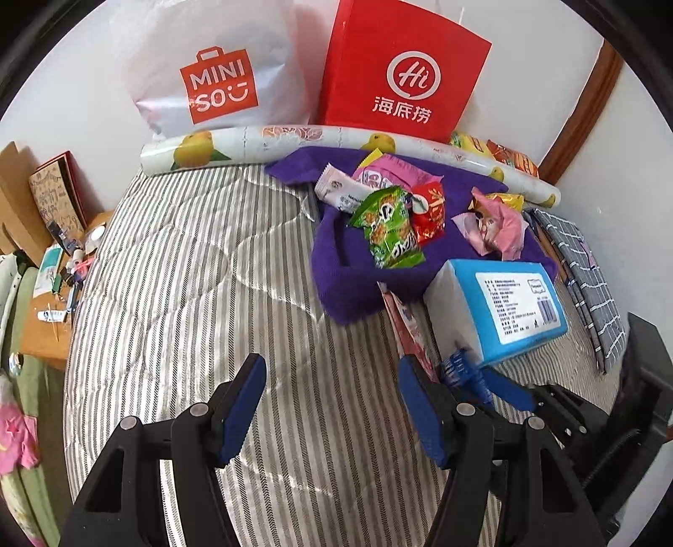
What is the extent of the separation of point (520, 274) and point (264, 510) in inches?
11.78

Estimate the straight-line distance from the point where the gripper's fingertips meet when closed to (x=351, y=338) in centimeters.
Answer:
8.0

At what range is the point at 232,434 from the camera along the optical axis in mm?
70

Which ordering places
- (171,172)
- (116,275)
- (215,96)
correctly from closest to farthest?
(116,275) → (215,96) → (171,172)

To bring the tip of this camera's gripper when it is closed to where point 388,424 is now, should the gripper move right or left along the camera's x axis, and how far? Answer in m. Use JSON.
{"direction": "right", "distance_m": 0.044}

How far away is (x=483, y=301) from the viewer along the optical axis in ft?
0.58

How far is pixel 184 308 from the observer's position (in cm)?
19.7

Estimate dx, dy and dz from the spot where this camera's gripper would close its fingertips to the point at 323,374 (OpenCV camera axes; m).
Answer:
(-0.006, 0.028, 0.059)

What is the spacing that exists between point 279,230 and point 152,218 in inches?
6.20

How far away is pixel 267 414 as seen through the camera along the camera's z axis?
0.546 ft

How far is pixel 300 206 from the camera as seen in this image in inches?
11.22

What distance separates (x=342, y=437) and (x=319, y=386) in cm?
4.3

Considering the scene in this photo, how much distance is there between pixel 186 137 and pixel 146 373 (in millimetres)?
281

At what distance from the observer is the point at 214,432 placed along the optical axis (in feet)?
0.22

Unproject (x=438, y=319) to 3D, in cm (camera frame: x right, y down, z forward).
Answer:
(9.5, 2.5, 21.4)

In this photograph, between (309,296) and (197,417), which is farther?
(309,296)

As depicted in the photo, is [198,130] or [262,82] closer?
[262,82]

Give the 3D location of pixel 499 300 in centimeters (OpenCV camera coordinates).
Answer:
(13.8, 0.7, 18.2)

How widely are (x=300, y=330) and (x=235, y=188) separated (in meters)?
0.20

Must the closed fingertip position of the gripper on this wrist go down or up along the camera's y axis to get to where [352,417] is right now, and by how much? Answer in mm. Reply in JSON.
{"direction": "down", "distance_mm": 58}

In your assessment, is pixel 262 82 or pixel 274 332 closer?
pixel 274 332

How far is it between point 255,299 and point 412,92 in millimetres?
364

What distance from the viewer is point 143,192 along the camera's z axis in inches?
10.23

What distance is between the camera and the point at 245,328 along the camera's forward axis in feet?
0.65

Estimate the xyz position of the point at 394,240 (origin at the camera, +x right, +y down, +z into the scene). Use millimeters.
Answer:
(56, -46, 223)

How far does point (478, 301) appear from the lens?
177mm

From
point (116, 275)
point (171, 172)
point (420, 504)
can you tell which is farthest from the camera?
point (171, 172)
